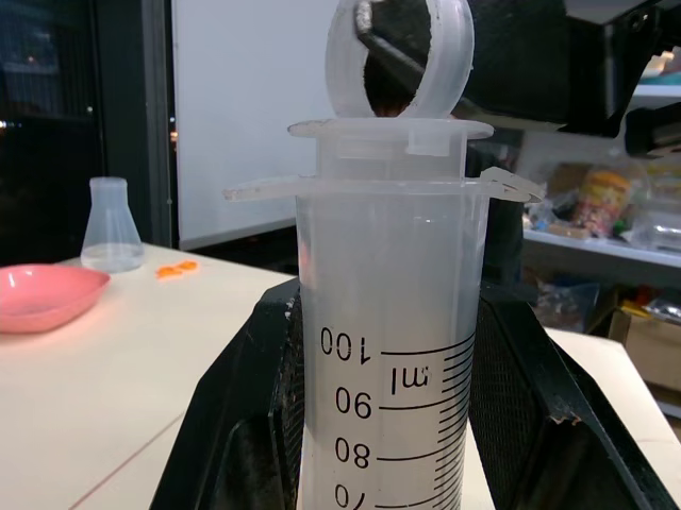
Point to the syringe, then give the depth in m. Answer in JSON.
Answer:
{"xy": [388, 352], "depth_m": 0.073}

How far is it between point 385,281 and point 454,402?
2.8 centimetres

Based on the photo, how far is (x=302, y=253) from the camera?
0.078 metres

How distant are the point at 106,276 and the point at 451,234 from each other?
0.590 metres

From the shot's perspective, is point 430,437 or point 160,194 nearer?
point 430,437

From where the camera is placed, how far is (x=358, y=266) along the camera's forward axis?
71 mm

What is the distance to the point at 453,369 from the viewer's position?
0.076 metres

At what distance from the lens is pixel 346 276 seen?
0.238 feet

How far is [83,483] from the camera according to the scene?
0.924ft

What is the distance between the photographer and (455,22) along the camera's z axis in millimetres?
65

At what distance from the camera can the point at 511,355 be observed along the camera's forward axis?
67mm

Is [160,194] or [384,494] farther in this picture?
[160,194]

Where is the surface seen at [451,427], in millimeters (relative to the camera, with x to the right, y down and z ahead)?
(21, 33, 80)

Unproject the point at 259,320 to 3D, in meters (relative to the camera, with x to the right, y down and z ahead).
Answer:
(-0.015, 0.012, 0.076)

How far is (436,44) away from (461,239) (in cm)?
3.3

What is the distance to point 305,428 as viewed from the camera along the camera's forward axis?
0.086 m

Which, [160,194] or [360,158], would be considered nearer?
[360,158]

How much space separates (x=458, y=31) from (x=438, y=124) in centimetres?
1.5
